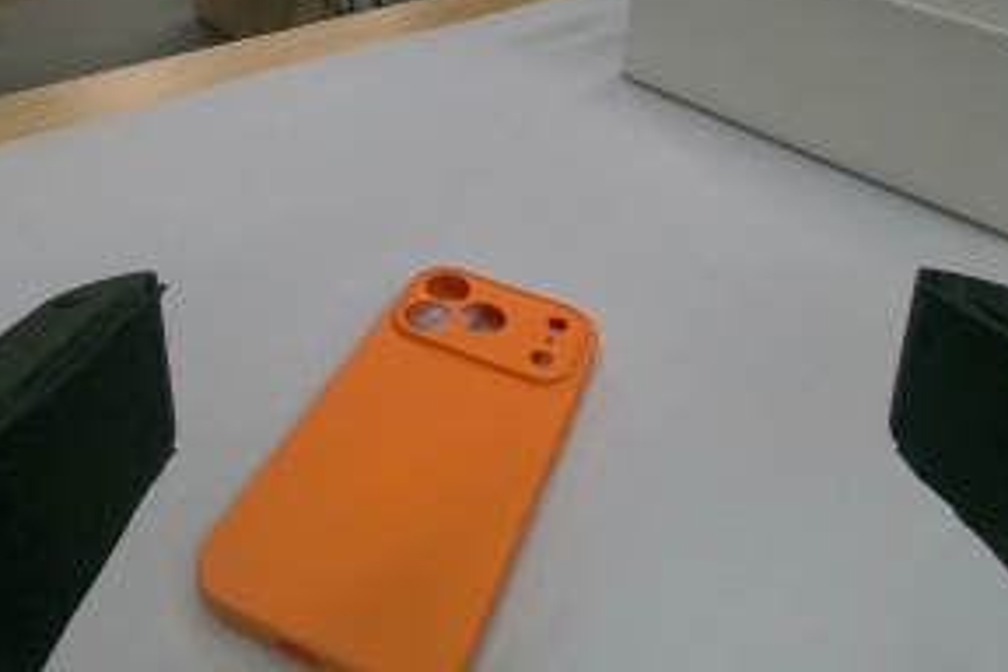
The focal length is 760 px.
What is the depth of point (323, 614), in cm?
18.7
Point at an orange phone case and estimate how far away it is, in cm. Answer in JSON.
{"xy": [355, 554], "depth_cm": 20.1}
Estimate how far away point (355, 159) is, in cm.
38.7
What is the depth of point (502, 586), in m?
0.201
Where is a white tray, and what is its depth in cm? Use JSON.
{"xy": [978, 89], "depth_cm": 35.6}
